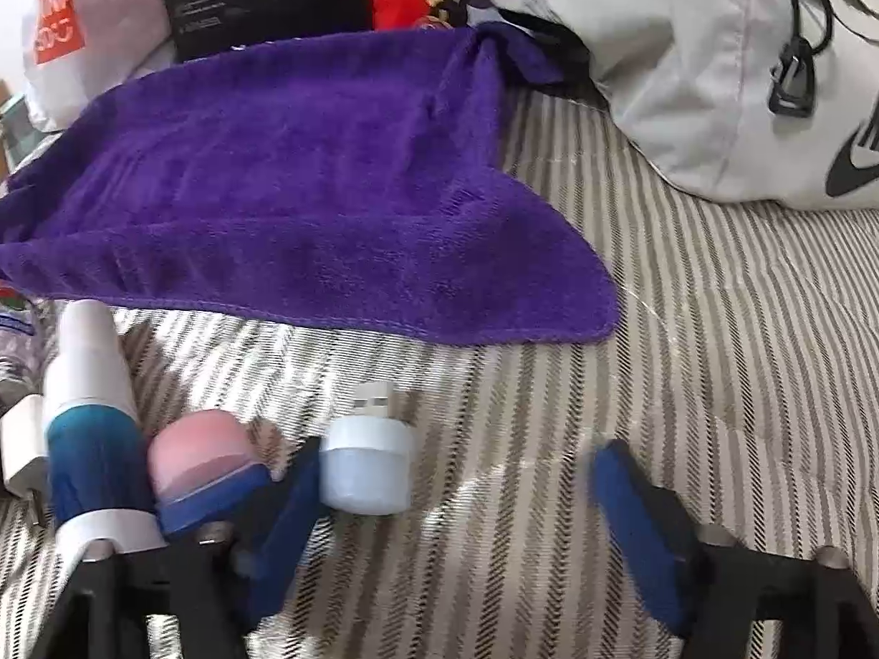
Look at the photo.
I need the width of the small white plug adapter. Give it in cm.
2.4 centimeters
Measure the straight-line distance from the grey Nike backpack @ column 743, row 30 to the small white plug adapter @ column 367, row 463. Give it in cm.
20.5 centimeters
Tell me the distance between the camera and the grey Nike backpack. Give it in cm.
12.1 centimeters
